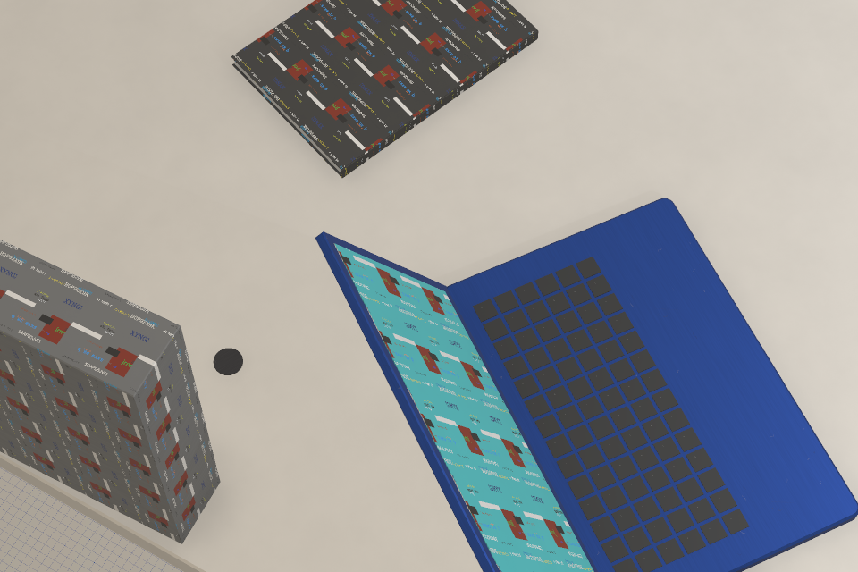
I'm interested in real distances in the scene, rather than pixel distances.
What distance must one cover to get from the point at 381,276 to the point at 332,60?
30.1cm

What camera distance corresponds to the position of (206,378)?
1499 millimetres

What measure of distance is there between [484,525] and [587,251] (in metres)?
0.347

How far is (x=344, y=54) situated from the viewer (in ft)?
5.360

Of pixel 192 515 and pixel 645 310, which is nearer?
pixel 192 515

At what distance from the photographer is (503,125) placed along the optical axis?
1.615 meters

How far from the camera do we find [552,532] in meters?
1.377

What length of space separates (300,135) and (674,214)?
13.02 inches

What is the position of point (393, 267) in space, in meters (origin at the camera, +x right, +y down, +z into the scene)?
(-0.028, -0.014, 1.444)

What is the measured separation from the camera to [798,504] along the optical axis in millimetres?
1436

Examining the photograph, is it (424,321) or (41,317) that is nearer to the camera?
(41,317)

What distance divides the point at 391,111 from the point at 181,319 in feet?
0.858

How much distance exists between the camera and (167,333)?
3.978ft

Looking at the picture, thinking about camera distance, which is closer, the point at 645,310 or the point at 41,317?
the point at 41,317

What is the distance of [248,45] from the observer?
64.51 inches

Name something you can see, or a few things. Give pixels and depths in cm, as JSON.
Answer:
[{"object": "coin", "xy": [228, 361], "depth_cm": 150.4}, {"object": "book", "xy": [377, 67], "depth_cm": 162.8}]

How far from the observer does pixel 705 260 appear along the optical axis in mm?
1538

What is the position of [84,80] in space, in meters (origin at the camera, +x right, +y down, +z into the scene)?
(-0.305, -0.182, 1.636)
